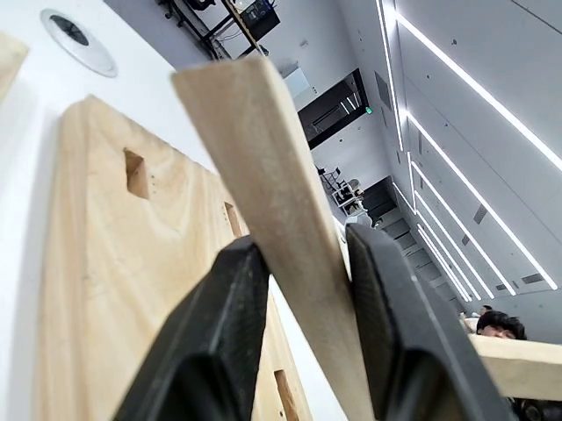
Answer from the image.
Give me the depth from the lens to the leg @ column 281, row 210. 2.9 in
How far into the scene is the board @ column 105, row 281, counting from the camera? 4.5 in
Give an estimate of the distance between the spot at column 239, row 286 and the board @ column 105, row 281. 3.2 in
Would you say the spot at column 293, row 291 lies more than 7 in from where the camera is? No
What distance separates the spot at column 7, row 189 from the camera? 4.7 in
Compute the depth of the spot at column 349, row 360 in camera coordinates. 3.6 in
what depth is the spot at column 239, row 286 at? 2.6 in
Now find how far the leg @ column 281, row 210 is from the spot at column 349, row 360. 2.3 in
